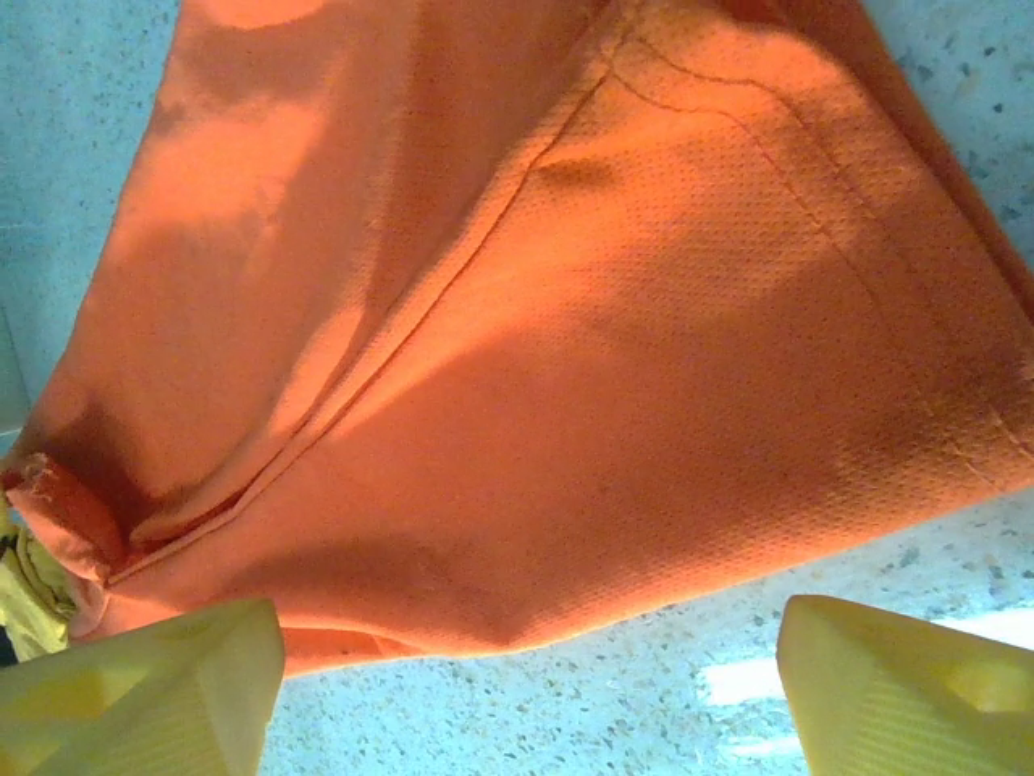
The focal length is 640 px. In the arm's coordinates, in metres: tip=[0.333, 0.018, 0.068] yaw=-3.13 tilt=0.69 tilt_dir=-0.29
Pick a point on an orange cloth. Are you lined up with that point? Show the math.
Orange cloth: at (537, 322)
Going straight down, the gripper lands at: (678, 508)
Offset right in the picture ≈ -0.037 m
Offset up in the picture ≈ 0.035 m
Picture right, in the arm's axes = (cos(yaw), sin(yaw)) = (cos(-3.13), sin(-3.13)) = (-1.000, -0.012)
Picture up, in the arm's axes = (-sin(yaw), cos(yaw)) = (0.012, -1.000)
Move = offset right · picture right + offset up · picture up = -0.037 · (-1.000, -0.012) + 0.035 · (0.012, -1.000) = (0.037, -0.035) m
New position = tip + move = (0.333, 0.018) + (0.037, -0.035) = (0.370, -0.017) m
Length of the move = √(0.037² + (-0.035)²) = 0.051 m
Lined up (within 0.02 m)? 0.051 ≥ 0.02, so no
